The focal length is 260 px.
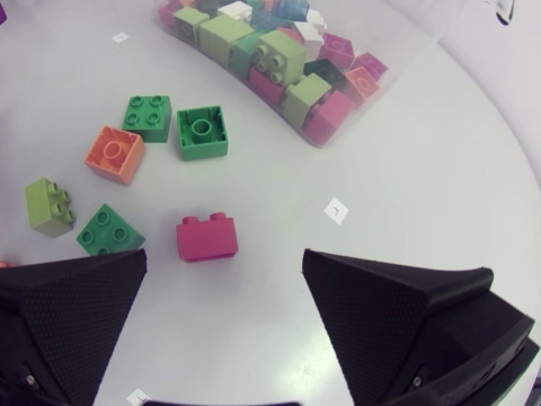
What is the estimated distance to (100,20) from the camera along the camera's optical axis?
0.685ft

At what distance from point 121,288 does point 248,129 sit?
0.493ft

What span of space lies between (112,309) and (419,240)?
0.739 feet

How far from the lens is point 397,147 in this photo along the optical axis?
8.80 inches

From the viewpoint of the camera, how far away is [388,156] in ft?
0.71

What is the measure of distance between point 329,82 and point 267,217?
3.80 inches

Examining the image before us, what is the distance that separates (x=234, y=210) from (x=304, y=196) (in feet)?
0.17

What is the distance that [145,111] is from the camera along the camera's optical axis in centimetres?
16.1

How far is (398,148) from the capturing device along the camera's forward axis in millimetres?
223

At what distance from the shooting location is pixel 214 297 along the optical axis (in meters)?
0.15

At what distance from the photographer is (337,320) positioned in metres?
0.09

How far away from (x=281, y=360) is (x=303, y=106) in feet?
0.57

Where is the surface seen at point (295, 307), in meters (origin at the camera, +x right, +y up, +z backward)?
(0.019, -0.069, -0.161)

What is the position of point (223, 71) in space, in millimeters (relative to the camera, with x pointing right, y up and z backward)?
(-39, 119, -209)

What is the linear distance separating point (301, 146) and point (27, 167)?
0.24 meters

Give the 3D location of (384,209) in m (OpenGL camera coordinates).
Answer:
(0.095, -0.006, -0.198)

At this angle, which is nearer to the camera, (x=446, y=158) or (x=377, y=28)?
(x=377, y=28)

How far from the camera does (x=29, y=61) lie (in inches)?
6.76

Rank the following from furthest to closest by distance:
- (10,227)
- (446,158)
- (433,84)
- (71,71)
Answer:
(433,84), (446,158), (71,71), (10,227)

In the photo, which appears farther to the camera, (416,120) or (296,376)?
(416,120)

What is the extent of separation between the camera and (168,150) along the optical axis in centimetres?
17.5

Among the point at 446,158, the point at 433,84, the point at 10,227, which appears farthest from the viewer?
the point at 433,84
